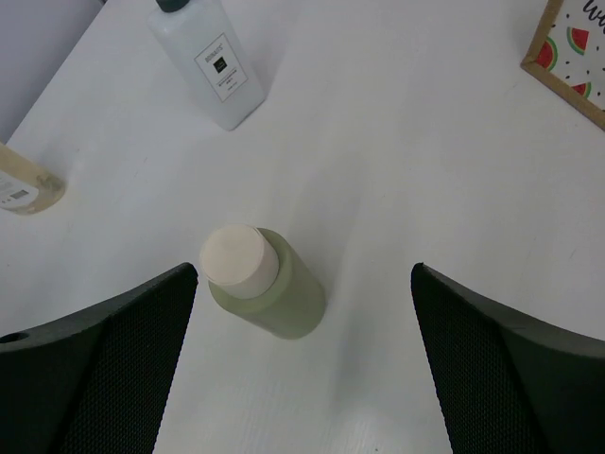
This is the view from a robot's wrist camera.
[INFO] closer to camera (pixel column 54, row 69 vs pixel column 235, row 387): Pixel column 235, row 387
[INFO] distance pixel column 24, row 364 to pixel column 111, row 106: 64 centimetres
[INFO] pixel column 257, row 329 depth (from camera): 37 centimetres
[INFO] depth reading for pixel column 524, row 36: 43 centimetres
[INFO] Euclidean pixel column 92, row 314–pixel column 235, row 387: 28 centimetres
